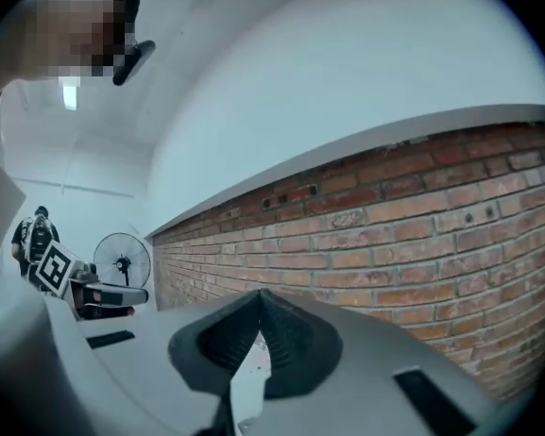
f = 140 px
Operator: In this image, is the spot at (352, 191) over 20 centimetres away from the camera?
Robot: yes
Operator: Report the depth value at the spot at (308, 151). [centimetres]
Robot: 33.7 centimetres
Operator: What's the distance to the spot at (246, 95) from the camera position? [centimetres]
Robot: 51.2 centimetres
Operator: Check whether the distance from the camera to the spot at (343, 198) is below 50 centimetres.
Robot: yes
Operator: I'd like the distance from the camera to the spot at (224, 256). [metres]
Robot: 0.690 metres
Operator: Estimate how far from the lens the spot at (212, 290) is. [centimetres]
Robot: 72.2 centimetres
